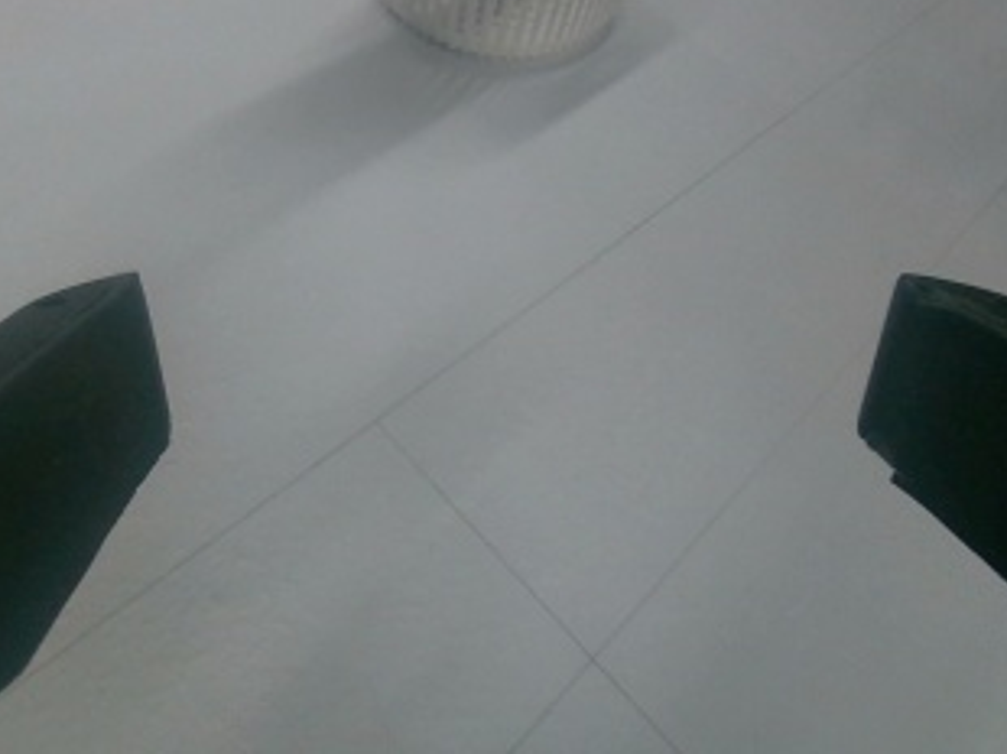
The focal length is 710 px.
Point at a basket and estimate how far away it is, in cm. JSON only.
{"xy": [505, 11], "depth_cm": 28.6}
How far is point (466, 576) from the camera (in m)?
0.20
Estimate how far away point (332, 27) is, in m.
0.30
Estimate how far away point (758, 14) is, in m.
0.37
